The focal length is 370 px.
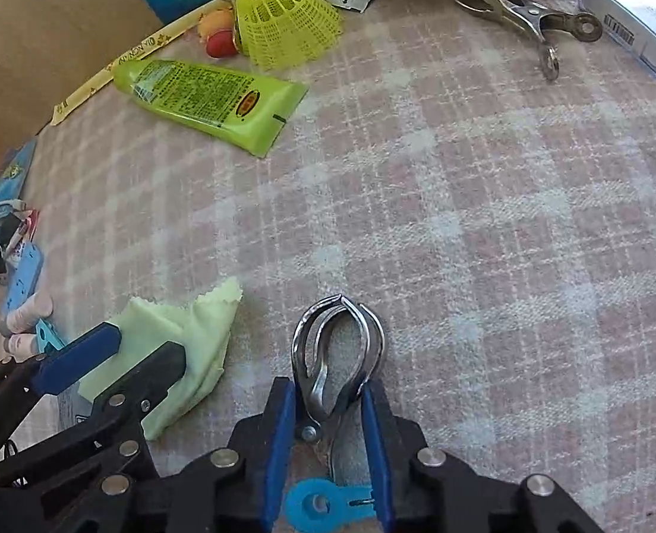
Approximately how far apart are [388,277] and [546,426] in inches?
3.30

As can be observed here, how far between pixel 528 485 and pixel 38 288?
0.321 metres

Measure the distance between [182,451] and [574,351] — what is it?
0.583ft

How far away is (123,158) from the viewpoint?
211 mm

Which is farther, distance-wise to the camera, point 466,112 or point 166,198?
point 166,198

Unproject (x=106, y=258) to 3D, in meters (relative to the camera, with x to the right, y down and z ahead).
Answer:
(-0.136, -0.007, 0.196)

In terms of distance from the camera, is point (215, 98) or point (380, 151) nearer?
point (380, 151)

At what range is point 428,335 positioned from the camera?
0.129 metres

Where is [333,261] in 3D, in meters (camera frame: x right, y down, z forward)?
(0.002, -0.002, 0.147)

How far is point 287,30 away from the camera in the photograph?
15.9cm

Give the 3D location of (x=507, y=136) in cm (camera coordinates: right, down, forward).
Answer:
(7.4, -5.5, 13.3)

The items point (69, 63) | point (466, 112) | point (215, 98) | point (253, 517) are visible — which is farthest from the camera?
point (69, 63)

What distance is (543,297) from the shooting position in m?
0.117

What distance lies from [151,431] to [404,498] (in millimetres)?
136

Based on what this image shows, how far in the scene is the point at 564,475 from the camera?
3.90 inches

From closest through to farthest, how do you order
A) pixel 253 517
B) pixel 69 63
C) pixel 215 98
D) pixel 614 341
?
pixel 253 517
pixel 614 341
pixel 215 98
pixel 69 63

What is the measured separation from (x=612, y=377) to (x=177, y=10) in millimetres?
355

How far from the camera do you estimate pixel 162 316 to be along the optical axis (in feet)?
0.531

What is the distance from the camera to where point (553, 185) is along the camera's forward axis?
124 millimetres

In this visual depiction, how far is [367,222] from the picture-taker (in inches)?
5.73

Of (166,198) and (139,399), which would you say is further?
(166,198)

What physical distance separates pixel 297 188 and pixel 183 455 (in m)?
0.138

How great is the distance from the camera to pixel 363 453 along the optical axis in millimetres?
126
